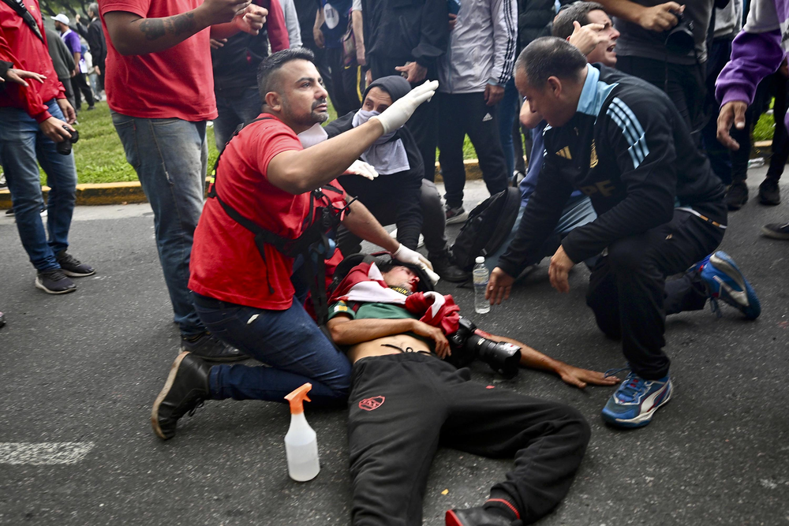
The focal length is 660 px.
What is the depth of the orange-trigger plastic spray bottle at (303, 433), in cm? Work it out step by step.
Edges: (296, 388), (306, 481)
Actual span ≈ 32.7 cm
Span in pixels = √((306 - 296)² + (481 - 388)²) = 94 px
Depth = focal length · actual span / span in pixels = 660 · 32.7 / 94 = 229.6 cm
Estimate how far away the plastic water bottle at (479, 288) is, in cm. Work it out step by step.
Edges: (480, 256), (481, 314)
Actual span ≈ 34.8 cm
Span in pixels = √((481 - 480)² + (314 - 256)²) = 58 px
Depth = focal length · actual span / span in pixels = 660 · 34.8 / 58 = 396.0 cm
